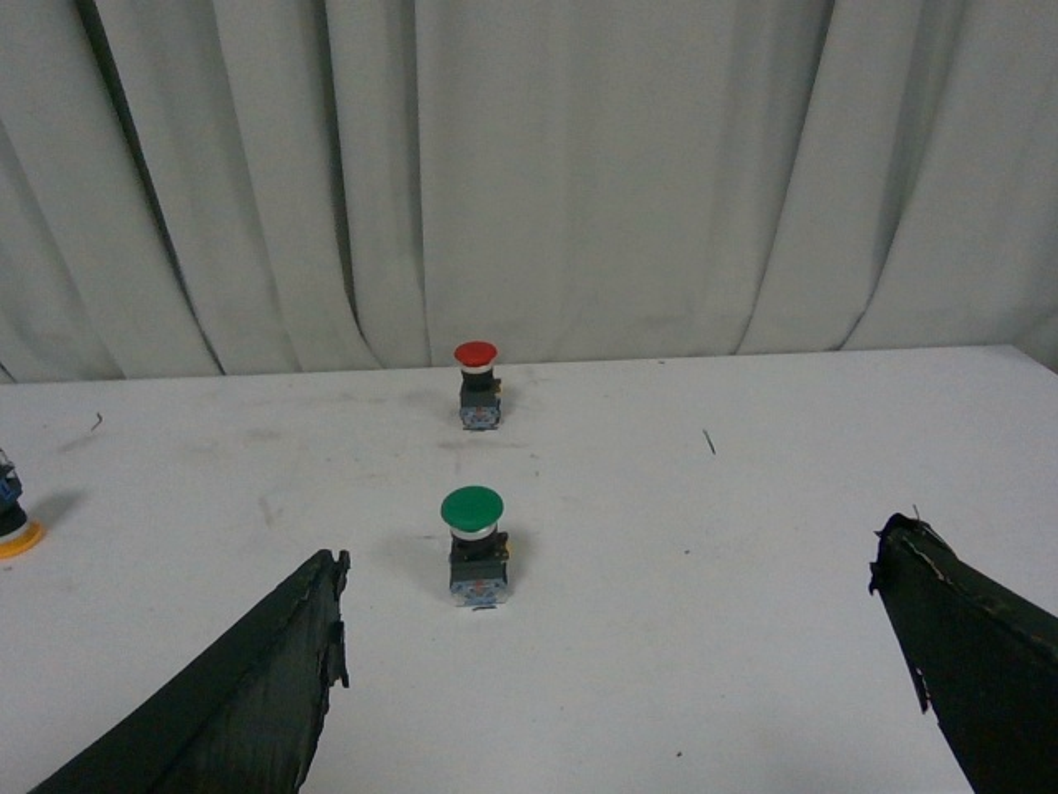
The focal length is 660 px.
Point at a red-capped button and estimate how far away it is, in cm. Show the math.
Location: (471, 354)
Edge pixels: (455, 353), (496, 353)
Span in the image = 496 - 455 = 41 px
Physical span ≈ 3.6 cm
Distance = focal length × physical span / span in the image = 660 × 3.6 / 41 = 58.0 cm
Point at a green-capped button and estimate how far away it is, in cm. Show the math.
Location: (471, 508)
Edge pixels: (442, 508), (503, 508)
Span in the image = 503 - 442 = 61 px
Physical span ≈ 3.7 cm
Distance = focal length × physical span / span in the image = 660 × 3.7 / 61 = 40.0 cm
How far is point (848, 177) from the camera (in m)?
0.597
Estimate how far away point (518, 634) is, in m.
0.411
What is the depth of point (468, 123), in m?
0.557
